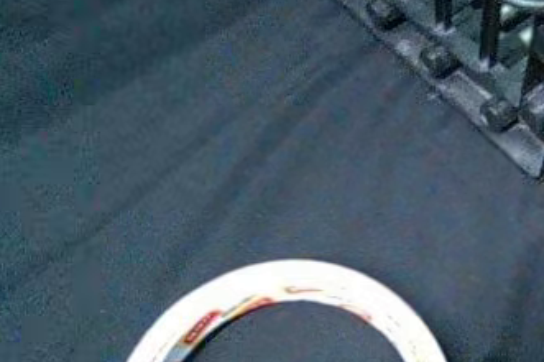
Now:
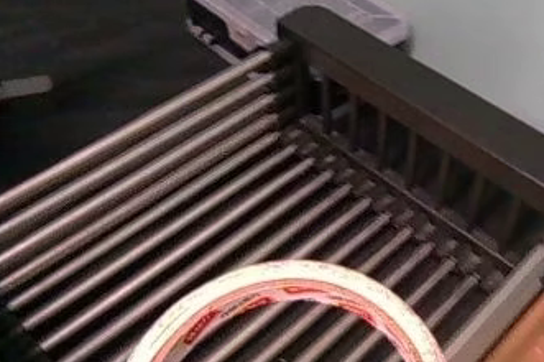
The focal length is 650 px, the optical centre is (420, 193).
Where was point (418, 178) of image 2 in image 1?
out of view
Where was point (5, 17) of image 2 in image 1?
out of view
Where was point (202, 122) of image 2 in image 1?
out of view
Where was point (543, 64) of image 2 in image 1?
out of view
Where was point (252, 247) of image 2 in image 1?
out of view
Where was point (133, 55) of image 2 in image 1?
out of view
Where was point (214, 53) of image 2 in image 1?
out of view
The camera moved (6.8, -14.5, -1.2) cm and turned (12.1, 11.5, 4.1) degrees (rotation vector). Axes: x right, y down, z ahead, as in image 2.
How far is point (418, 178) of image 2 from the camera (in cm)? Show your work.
Same point in image 1: out of view, so can't triangulate
Estimated depth ≈ 38.0 cm
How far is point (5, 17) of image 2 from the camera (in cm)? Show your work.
Same point in image 1: out of view, so can't triangulate
Estimated depth ≈ 50.2 cm
